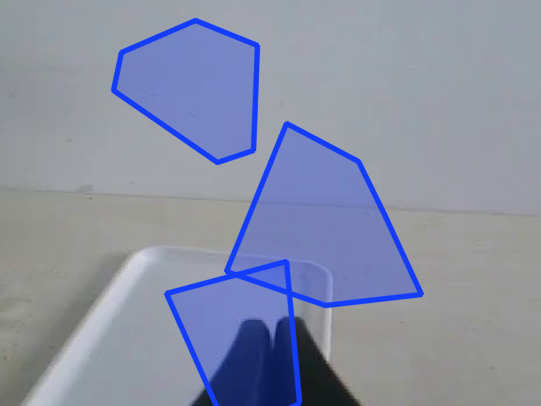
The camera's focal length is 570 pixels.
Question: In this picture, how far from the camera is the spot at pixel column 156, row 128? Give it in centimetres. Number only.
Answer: 67.1

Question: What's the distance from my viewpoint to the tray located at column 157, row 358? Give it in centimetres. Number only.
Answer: 43.8

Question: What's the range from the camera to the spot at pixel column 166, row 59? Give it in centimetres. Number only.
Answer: 63.1

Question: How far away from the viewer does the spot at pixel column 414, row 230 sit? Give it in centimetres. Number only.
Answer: 65.8

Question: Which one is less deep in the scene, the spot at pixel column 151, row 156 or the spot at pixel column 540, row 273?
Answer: spot at pixel column 540, row 273

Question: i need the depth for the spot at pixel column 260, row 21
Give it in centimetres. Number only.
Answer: 60.7

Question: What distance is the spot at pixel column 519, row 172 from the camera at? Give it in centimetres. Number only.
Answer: 67.6

